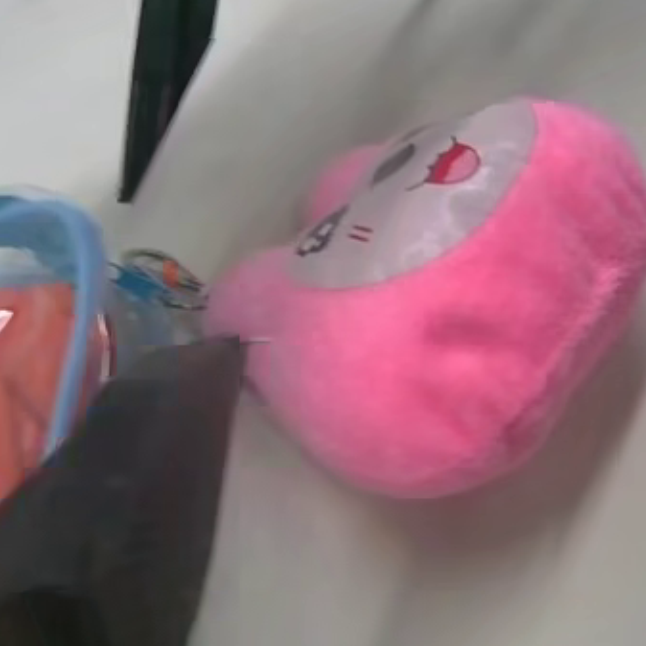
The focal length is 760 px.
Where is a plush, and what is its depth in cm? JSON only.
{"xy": [459, 276], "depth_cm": 14.1}
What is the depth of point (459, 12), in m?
0.29
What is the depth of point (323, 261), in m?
0.16
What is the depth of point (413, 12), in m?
0.29
